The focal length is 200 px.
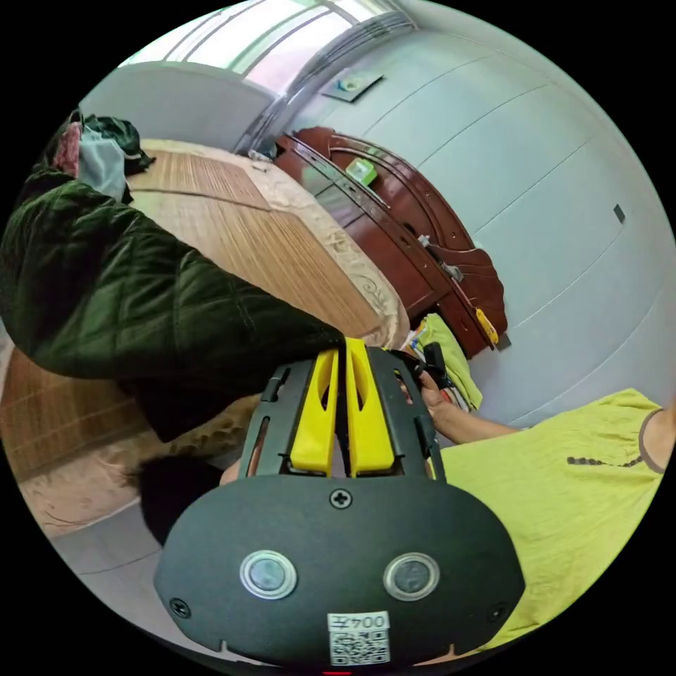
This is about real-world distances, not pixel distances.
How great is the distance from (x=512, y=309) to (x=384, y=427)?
1.219 metres

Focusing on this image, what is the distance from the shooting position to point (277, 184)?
0.920 metres

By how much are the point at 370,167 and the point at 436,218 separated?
0.527 metres

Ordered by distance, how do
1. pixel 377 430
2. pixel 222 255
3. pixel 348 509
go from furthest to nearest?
1. pixel 222 255
2. pixel 377 430
3. pixel 348 509

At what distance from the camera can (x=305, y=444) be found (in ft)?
0.215

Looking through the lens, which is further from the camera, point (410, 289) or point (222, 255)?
point (410, 289)

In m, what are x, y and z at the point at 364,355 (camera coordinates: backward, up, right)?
(-0.107, -0.006, 0.013)

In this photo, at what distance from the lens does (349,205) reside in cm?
92.0

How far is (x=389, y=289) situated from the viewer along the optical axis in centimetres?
82.7

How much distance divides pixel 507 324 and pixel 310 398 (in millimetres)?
1168

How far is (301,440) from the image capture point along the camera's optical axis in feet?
0.219

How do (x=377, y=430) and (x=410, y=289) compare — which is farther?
(x=410, y=289)

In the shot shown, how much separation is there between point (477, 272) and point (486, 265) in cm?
7.0

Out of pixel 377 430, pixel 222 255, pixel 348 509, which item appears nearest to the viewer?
pixel 348 509

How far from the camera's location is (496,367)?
972 millimetres

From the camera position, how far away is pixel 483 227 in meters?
0.787

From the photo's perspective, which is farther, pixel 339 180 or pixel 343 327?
pixel 339 180

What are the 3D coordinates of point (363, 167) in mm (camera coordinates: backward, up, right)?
(-928, 1094, 146)

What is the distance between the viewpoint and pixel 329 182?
95.7cm

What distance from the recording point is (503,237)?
747 mm

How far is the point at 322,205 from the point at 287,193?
212mm

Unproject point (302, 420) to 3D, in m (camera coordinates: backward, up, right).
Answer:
(-0.074, -0.029, -0.015)

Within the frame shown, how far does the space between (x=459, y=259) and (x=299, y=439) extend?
111.0cm
